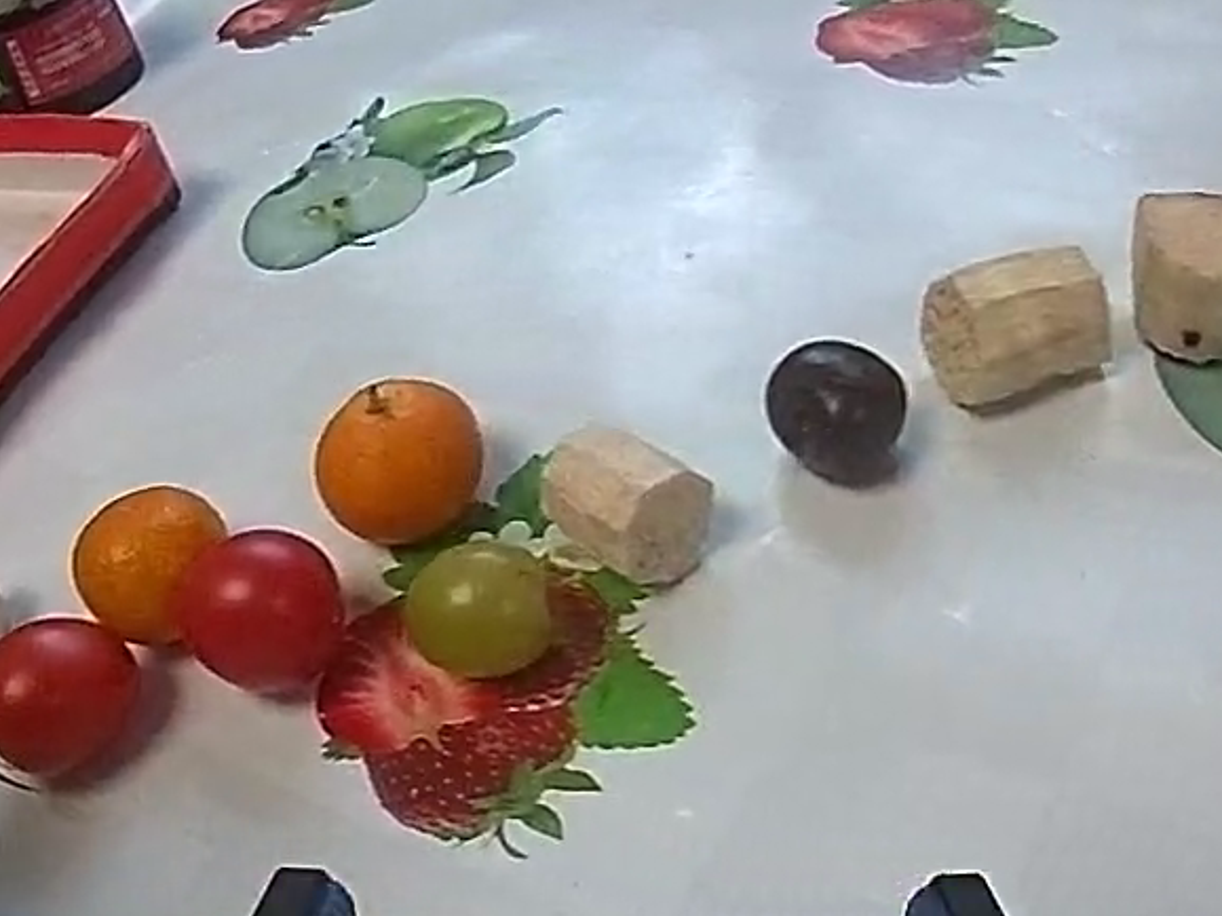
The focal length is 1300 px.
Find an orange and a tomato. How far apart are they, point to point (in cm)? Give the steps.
Orange: at (404, 442), depth ~ 25.6 cm
Tomato: at (264, 594), depth ~ 23.7 cm
Offset in the image plane ~ 3.8 cm
Depth offset = 25.6 - 23.7 = 1.9 cm
Total distance = sqrt(offset in the image plane**2 + depth offset**2) = sqrt(3.8**2 + 1.9**2) = 4.2 cm
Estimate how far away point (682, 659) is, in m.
0.239
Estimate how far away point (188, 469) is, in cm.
30.6
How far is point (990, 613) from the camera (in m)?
0.232
